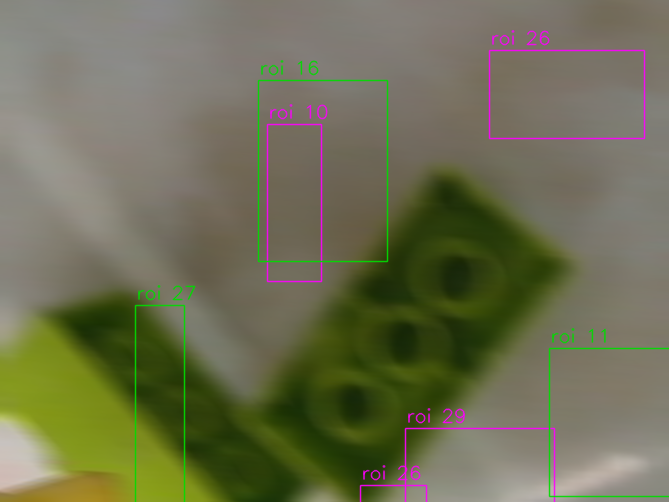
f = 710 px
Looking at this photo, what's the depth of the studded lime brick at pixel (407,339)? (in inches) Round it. 5 inches
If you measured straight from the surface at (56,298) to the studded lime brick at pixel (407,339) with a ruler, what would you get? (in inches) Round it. 3 inches
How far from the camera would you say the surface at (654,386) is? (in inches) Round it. 6 inches
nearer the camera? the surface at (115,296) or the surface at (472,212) the surface at (472,212)
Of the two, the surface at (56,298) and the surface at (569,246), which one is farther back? the surface at (56,298)
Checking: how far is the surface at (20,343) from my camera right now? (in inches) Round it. 6 inches
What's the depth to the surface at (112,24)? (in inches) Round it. 6 inches
